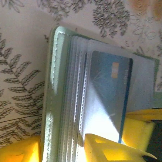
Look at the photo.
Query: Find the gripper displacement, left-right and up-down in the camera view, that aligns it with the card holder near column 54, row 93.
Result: Left: 6 millimetres, up: 33 millimetres
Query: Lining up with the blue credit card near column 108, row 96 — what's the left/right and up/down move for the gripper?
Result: Right: 34 millimetres, up: 19 millimetres
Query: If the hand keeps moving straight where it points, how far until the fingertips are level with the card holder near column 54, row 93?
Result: 6 millimetres
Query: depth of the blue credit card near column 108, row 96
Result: 109 millimetres
